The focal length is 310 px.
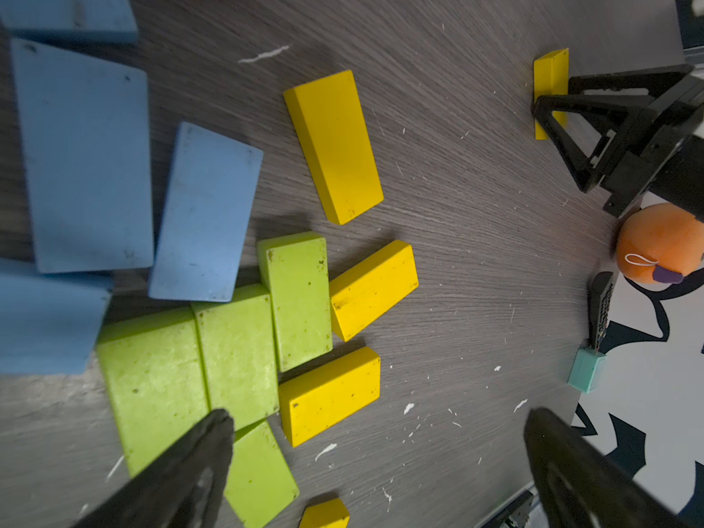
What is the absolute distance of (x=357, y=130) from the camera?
0.484ft

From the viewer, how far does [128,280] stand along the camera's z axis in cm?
12.4

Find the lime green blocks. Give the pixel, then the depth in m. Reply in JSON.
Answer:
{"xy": [235, 351], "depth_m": 0.140}

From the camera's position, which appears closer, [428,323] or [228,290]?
[228,290]

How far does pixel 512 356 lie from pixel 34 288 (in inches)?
15.12

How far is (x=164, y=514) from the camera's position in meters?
0.07

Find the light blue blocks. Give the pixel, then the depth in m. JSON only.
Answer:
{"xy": [87, 156], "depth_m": 0.098}

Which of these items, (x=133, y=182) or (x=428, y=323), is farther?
(x=428, y=323)

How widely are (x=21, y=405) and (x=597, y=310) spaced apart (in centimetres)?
58.8

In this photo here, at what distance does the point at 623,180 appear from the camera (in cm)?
18.6

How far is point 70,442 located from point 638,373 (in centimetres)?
78.9

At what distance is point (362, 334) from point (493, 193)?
0.15m

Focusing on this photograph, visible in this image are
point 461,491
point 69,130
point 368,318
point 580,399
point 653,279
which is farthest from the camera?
point 580,399

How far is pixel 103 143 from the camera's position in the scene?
0.10m

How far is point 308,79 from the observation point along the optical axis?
0.468ft

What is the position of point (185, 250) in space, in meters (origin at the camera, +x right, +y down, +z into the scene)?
(-0.061, -0.005, 0.119)

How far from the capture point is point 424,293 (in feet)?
0.75

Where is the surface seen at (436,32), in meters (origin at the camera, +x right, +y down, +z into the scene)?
(0.050, -0.129, 0.175)

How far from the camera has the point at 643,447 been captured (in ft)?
1.77
